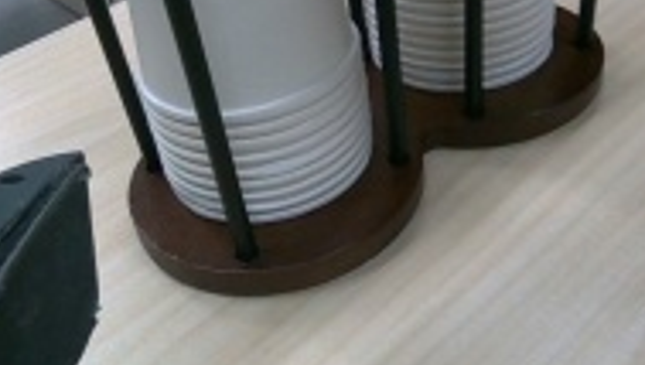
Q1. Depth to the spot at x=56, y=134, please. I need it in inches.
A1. Around 12.8 inches

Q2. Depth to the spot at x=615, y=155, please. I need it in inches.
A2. Around 10.4 inches

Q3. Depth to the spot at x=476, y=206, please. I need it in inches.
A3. Around 10.0 inches

